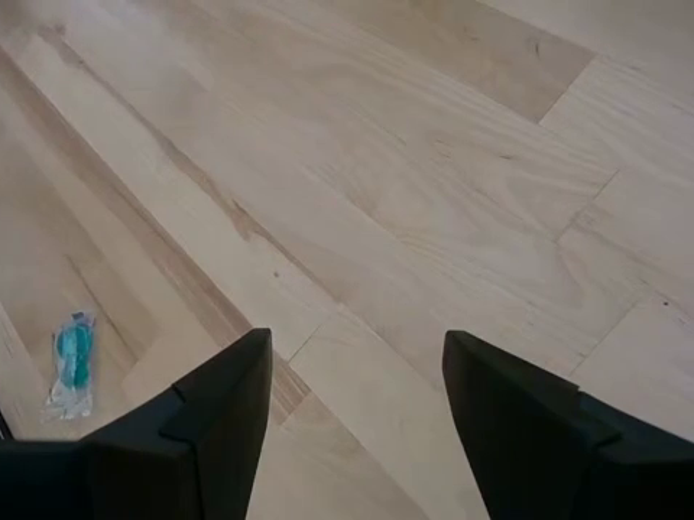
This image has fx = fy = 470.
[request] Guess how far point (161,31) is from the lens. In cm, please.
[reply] About 37.1 cm
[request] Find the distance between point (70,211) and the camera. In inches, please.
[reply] About 13.8 in
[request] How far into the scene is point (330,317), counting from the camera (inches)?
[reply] About 10.3 in
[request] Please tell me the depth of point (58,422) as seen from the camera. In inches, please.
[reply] About 11.9 in
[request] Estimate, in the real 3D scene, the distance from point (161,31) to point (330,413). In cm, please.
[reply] About 32.8 cm
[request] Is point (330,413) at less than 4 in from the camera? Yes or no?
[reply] No
